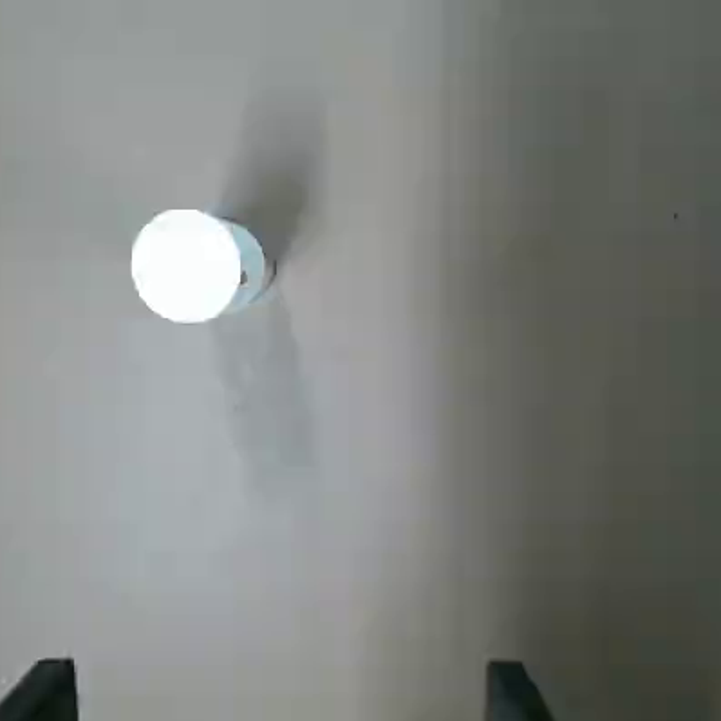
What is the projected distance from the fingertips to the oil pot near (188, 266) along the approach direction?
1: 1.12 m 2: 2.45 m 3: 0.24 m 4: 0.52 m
3
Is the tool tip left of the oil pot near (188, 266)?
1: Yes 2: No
2
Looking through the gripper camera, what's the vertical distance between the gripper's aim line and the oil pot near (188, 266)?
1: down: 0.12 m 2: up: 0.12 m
2
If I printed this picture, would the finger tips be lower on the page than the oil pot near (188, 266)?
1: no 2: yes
2
